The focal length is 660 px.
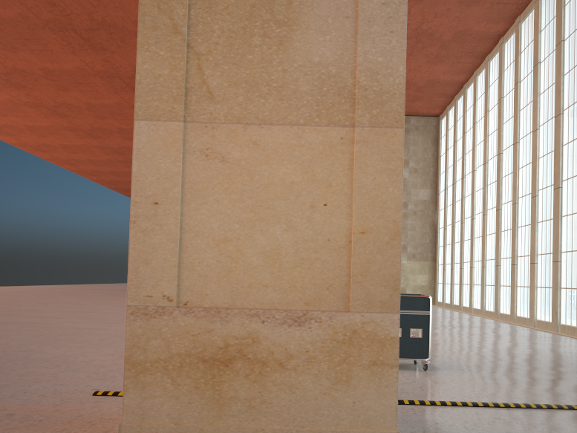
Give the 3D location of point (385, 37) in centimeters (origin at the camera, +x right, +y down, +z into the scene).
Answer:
(110, -201, 747)

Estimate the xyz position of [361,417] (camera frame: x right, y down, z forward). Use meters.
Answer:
(0.80, 2.20, 7.08)

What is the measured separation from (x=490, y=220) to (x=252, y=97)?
38094mm

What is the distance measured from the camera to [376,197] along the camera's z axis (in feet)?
23.9

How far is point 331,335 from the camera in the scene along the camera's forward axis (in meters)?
7.17

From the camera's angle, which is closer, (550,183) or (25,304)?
(550,183)

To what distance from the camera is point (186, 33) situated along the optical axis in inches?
297

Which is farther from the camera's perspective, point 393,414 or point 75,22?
point 75,22

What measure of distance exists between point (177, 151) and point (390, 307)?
2.94 meters

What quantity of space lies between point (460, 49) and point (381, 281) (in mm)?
40066

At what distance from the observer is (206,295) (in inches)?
287

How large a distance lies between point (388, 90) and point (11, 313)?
2408cm

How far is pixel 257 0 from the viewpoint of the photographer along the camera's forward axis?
24.9ft

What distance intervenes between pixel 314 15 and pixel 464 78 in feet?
149

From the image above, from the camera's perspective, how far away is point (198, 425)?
7133 millimetres

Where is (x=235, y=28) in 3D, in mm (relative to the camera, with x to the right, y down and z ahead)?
(-599, -2115, 7566)

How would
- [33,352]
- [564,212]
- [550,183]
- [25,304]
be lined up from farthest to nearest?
[25,304] > [550,183] > [564,212] > [33,352]

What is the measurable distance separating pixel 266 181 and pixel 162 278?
5.18 feet

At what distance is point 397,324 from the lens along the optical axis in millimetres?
7162

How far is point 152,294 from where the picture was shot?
287 inches

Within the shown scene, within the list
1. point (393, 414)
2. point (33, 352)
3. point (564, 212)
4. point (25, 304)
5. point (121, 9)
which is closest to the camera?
point (393, 414)

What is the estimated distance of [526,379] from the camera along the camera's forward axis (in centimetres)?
1233
